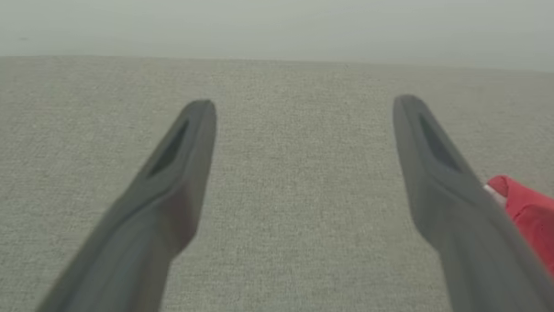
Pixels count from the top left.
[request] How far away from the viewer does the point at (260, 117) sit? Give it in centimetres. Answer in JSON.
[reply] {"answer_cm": 39.0}
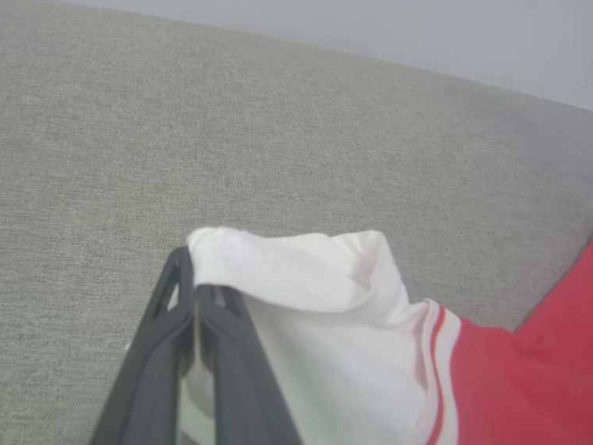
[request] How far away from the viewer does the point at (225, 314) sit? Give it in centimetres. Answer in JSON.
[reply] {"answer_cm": 7.8}
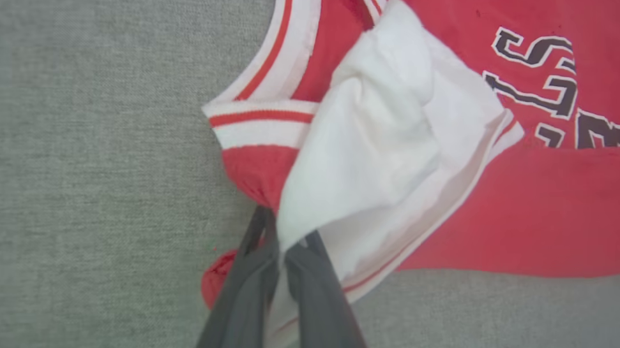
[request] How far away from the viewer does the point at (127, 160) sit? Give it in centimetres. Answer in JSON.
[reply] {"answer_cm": 12.5}
